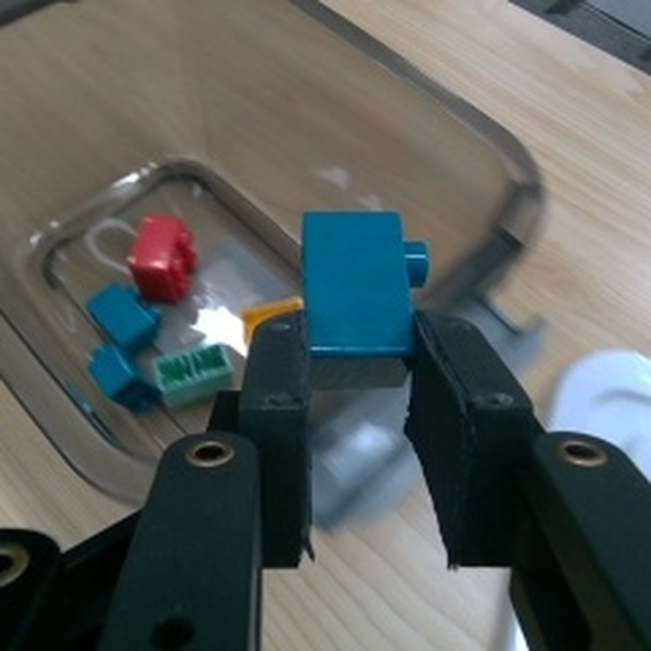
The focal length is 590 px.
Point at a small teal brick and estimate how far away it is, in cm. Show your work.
Pixel: (193, 372)
Opposite edges: (156, 385), (229, 366)
Apparent size = sqrt((229 - 156)**2 + (385 - 366)**2) = 75 px
Physical size ~ 3.3 cm
Distance from the camera = focal length * physical size / apparent size = 590 * 3.3 / 75 = 26.0 cm
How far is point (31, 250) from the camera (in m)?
0.32
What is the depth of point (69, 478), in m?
0.26
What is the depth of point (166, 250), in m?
0.28
